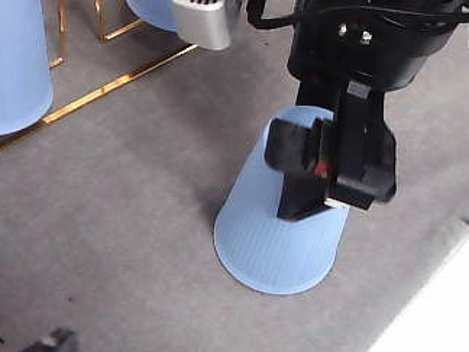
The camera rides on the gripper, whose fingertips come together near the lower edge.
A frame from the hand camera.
- Determine the axial distance between the fingertips and the cupholder at (107, 89).
- About 37.2 cm
- Would lining up on the cupholder at (107, 89) mean heading right? (yes/no)
- No
